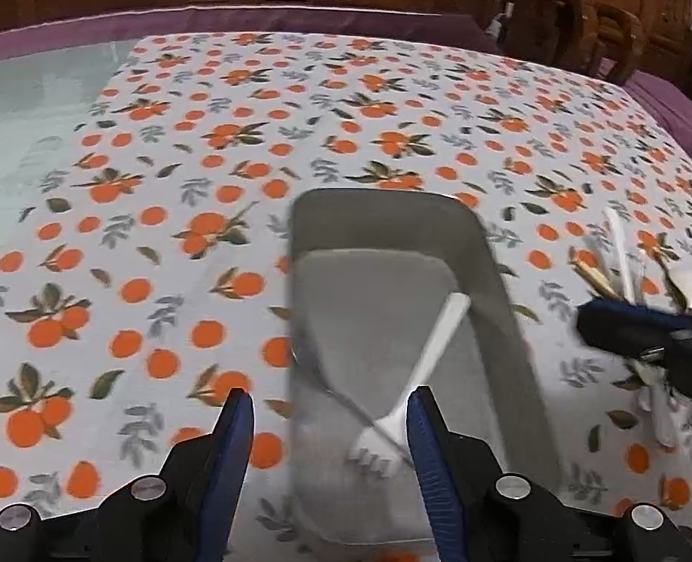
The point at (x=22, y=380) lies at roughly 22.8 centimeters from the camera.
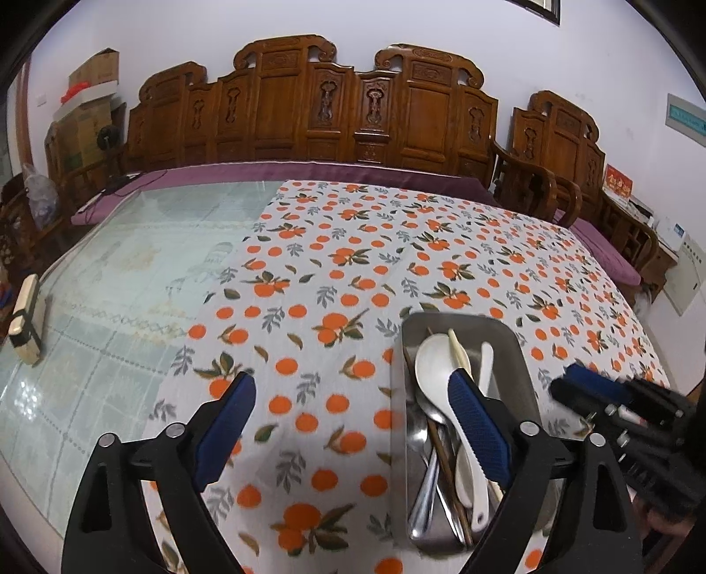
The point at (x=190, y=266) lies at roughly 36.3 centimeters from the camera.
